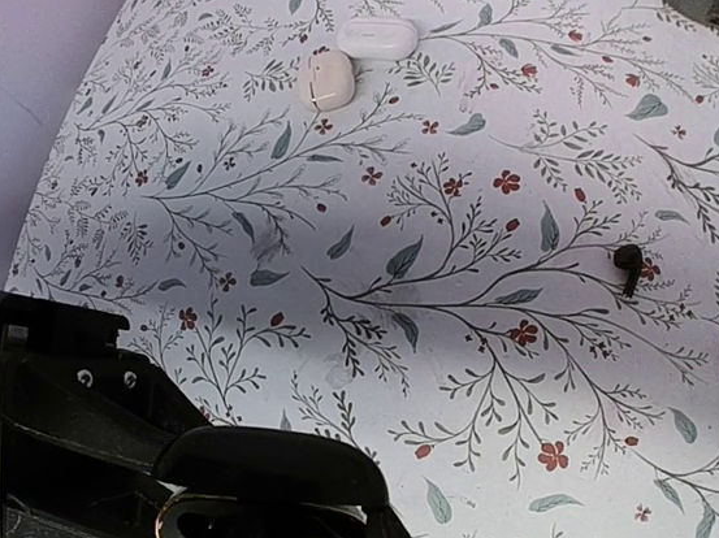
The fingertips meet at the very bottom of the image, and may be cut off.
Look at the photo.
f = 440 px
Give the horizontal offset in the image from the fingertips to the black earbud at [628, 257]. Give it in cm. 18.2cm to the right.
